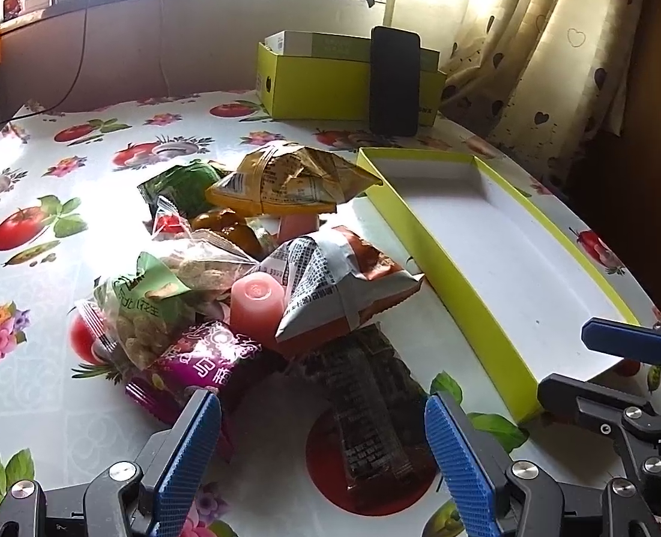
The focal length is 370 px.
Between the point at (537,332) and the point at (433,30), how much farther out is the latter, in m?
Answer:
0.346 metres
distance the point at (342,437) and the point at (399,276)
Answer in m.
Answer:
0.085 metres
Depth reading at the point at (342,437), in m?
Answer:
0.157 metres
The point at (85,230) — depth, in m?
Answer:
0.261 metres
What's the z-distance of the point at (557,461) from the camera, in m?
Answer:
0.169 metres
